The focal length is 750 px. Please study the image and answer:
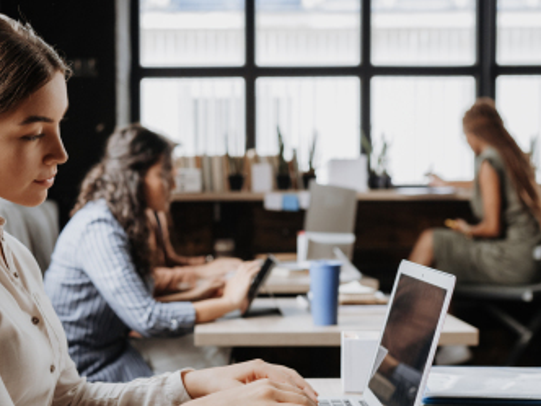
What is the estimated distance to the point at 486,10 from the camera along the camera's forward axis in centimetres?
545

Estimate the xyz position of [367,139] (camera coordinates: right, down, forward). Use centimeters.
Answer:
(65, -43, 529)

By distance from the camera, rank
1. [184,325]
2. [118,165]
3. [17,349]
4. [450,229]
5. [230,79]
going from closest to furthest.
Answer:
1. [17,349]
2. [184,325]
3. [118,165]
4. [450,229]
5. [230,79]

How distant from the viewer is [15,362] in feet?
3.25

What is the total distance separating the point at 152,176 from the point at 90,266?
1.59 feet

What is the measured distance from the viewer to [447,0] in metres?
5.48

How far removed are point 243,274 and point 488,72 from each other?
12.4ft

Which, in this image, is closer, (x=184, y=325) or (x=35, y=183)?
(x=35, y=183)

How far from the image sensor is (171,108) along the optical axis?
5.29 metres

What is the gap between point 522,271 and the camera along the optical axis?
4.07 metres

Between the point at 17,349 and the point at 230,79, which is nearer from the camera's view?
the point at 17,349

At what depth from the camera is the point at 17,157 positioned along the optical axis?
1.03 metres

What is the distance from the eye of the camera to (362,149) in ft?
17.7

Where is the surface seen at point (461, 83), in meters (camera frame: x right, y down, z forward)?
(1.32, -0.82, 5.49)

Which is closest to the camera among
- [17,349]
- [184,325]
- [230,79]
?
[17,349]

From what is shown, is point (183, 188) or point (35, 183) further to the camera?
point (183, 188)

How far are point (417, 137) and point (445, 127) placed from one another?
0.67ft

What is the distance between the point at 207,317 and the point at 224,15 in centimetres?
362

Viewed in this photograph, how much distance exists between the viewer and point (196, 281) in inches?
123

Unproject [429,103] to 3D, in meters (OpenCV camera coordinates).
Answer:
(1.10, -0.69, 5.46)

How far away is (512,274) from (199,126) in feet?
7.62

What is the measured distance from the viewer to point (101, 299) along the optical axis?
223 cm

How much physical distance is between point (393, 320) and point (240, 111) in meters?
4.28
